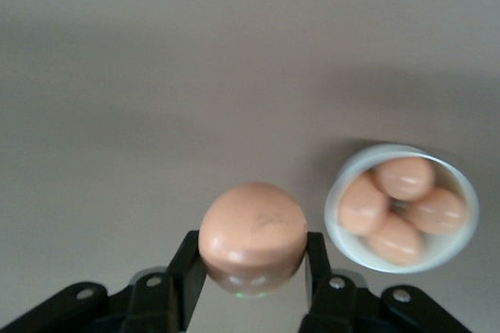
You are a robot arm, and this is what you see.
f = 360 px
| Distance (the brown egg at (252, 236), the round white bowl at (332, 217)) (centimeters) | 21.2 |
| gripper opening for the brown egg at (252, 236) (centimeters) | 4.3 |
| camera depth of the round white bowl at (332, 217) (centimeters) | 33.2 |
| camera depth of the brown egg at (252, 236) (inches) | 5.3 |
